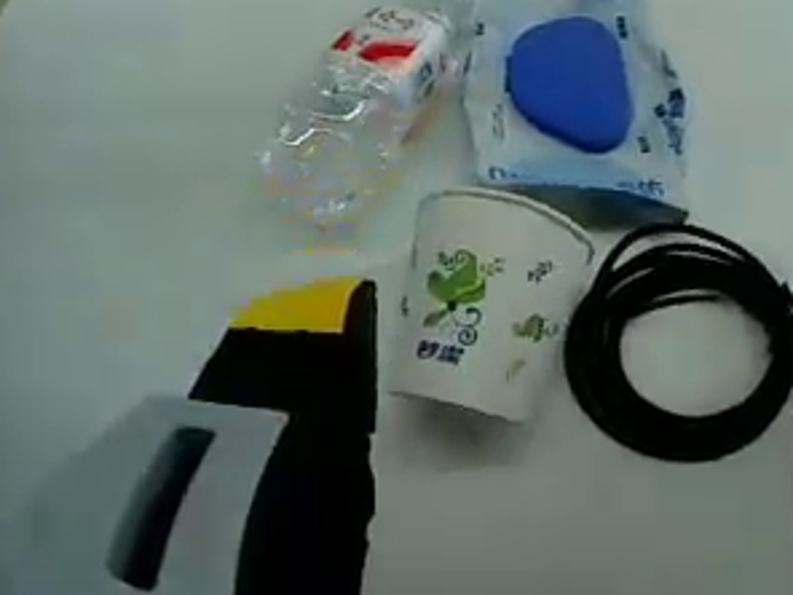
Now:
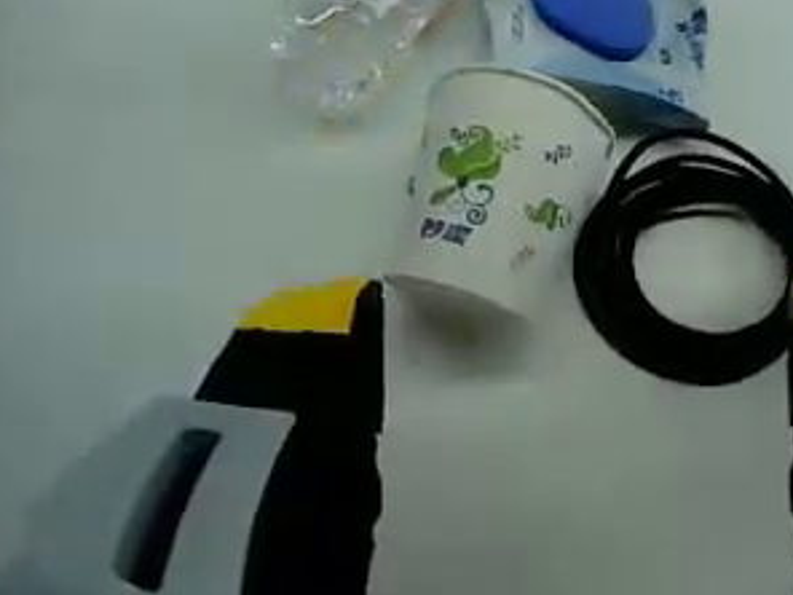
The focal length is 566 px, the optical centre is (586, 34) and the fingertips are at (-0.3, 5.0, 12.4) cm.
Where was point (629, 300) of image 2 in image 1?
[619, 390]
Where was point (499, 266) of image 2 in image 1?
[493, 381]
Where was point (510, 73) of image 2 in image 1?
[491, 196]
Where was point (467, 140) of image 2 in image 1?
[454, 265]
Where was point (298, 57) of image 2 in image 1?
[284, 171]
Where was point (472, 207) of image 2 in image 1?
[463, 329]
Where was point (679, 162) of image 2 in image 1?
[661, 251]
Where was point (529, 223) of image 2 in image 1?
[517, 339]
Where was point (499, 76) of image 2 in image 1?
[481, 199]
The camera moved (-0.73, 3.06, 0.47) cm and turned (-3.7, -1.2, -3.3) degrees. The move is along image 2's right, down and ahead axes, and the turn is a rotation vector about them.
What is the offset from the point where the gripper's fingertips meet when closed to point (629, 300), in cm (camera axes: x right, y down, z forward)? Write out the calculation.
Same point in image 1: (619, 390)
Lens distortion: too large to triangulate
Depth: about 20.3 cm
Right of the camera: about 1.6 cm
Down from the camera: about 10.4 cm
From the fingertips = (right, down, depth) - fingertips = (1.6, 10.4, 20.3) - (-0.3, 5.0, 12.4) = (1.9, 5.4, 7.9) cm
Is that point where the fingertips would close? no
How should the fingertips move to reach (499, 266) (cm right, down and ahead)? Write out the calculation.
Same point in image 1: (493, 381)
Lens distortion: too large to triangulate
Depth: about 15.9 cm
Right of the camera: about -2.6 cm
Down from the camera: about 7.0 cm
From the fingertips = (right, down, depth) - fingertips = (-2.6, 7.0, 15.9) - (-0.3, 5.0, 12.4) = (-2.3, 2.0, 3.5) cm
Is that point where the fingertips would close? no
